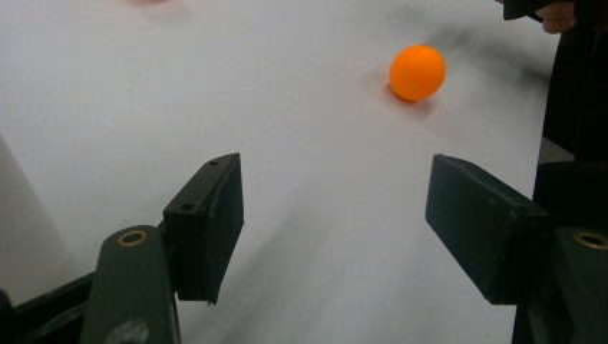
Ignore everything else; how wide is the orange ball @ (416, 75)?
3.7 centimetres
